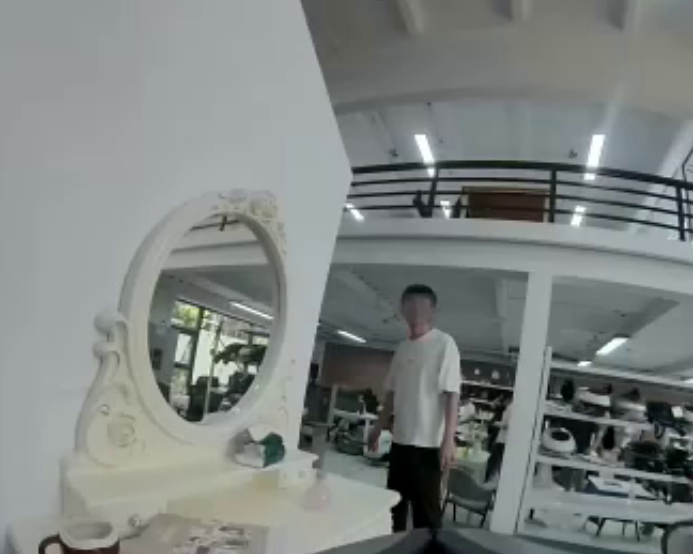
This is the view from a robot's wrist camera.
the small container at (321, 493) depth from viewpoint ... 0.75 meters.
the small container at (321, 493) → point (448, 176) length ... 3.74 meters.
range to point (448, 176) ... 3.79 meters.
